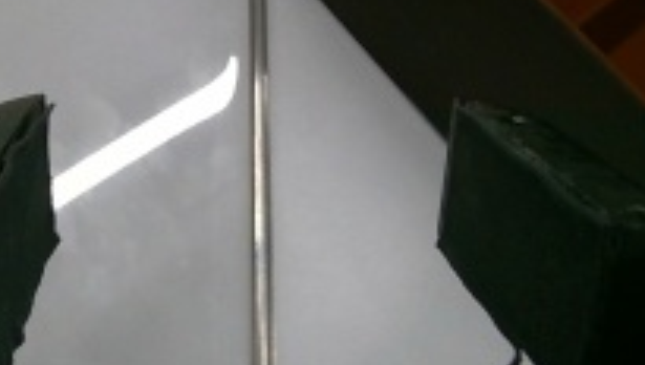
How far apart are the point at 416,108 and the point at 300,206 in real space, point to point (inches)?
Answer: It comes to 2 in.
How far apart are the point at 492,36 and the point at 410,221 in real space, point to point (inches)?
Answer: It comes to 2 in.
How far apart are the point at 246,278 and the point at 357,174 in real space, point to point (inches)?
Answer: It comes to 2 in.
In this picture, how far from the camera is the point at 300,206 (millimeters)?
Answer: The point at 300,206 sits about 194 mm away.
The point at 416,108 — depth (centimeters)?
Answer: That's 22 cm.
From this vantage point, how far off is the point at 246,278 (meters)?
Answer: Maybe 0.18 m.
